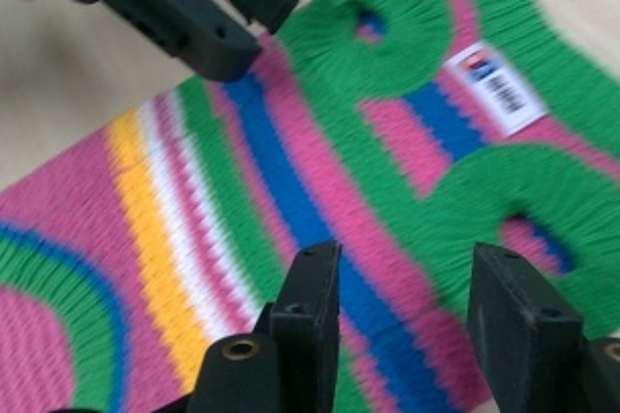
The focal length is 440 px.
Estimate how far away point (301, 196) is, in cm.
15.5
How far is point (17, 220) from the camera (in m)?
0.181
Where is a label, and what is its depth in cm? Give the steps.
Position in the image: (497, 86)
Edges: (480, 101), (514, 70)
Size in the image = sqrt((514 - 480)^2 + (101 - 70)^2) = 46 px
Actual size: about 1.7 cm
Distance = focal length * actual size / size in the image = 440 * 1.7 / 46 = 16.3 cm
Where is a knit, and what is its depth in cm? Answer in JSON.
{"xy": [118, 263], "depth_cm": 16.5}
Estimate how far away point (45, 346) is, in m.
0.162
